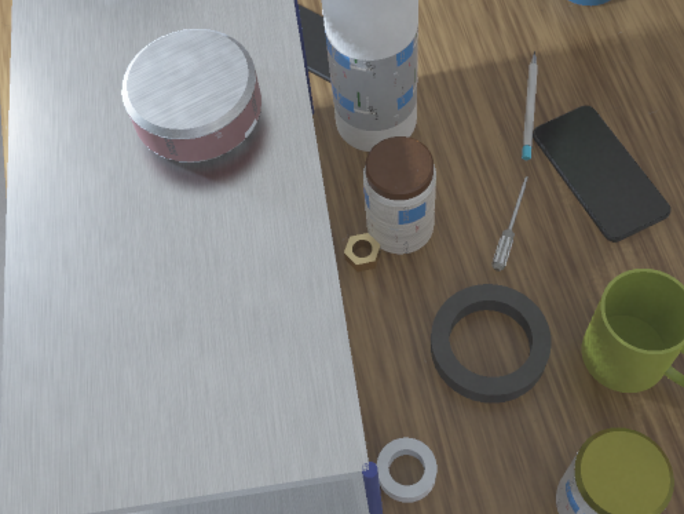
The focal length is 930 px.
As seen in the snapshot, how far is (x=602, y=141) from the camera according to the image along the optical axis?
97.5 centimetres

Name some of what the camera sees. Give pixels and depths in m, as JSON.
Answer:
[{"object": "jar", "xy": [399, 194], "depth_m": 0.835}, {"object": "mug", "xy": [644, 324], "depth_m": 0.887}]

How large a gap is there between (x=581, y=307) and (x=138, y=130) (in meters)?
0.499

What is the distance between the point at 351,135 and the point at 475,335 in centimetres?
24.9

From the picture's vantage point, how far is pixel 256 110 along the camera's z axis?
589mm

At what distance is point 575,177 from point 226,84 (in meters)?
0.495

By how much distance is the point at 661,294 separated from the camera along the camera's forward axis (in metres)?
0.831

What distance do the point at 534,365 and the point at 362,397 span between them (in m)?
0.160

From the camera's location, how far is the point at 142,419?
51.6 centimetres

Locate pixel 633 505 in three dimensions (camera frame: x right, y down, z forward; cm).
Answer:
(21.9, 18.6, 71.2)

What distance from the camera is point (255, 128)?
59.9 centimetres

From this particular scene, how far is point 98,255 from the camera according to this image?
0.564 metres

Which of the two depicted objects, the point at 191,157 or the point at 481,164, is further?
the point at 481,164

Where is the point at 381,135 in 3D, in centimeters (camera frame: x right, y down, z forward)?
(4.1, -12.6, 96.9)

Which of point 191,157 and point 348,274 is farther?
point 348,274

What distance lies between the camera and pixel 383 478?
82.2 centimetres

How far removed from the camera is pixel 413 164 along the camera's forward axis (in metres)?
0.845
